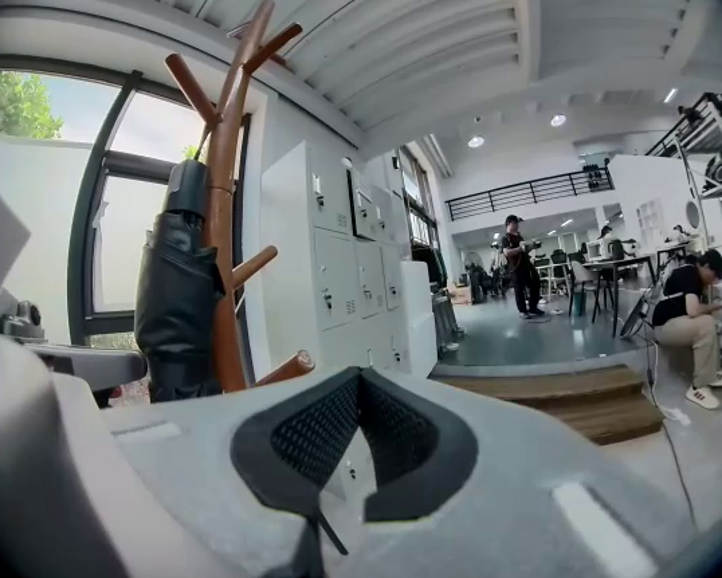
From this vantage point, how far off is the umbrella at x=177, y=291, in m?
0.11 m.
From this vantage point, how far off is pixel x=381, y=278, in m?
1.26 m.
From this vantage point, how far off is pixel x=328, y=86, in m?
1.29 m.
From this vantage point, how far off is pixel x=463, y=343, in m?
2.20 m.
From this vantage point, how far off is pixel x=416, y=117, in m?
1.61 m.
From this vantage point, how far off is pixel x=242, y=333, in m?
1.20 m.
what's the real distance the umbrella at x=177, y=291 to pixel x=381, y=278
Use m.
1.18 m.
